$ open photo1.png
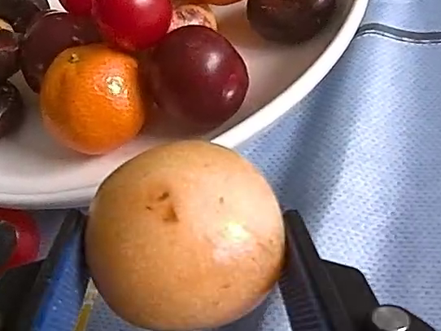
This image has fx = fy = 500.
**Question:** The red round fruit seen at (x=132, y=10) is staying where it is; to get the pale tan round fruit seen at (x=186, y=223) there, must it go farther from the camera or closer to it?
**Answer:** farther

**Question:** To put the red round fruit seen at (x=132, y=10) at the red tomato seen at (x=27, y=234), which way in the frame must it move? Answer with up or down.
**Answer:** down

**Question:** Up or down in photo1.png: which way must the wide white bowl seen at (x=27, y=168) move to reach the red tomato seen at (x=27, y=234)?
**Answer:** down

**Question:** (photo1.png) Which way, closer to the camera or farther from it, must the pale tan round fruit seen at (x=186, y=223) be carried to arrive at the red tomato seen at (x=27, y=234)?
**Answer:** farther

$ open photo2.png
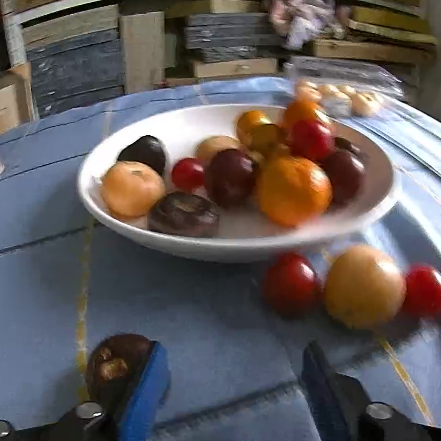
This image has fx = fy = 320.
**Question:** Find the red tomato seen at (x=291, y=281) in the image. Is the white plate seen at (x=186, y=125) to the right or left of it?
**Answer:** left

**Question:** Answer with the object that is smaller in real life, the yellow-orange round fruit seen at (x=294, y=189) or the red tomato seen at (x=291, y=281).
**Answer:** red tomato

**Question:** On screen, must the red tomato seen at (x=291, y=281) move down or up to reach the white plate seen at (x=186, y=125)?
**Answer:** up

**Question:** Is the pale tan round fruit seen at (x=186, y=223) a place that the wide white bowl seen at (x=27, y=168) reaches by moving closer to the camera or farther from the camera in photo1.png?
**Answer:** closer

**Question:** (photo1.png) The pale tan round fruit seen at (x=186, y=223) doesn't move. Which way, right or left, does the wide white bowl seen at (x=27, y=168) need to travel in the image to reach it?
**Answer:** right

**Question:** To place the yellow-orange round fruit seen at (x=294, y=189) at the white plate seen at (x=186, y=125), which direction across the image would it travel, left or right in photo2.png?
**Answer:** left

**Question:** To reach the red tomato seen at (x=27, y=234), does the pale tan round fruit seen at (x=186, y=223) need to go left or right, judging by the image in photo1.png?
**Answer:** left

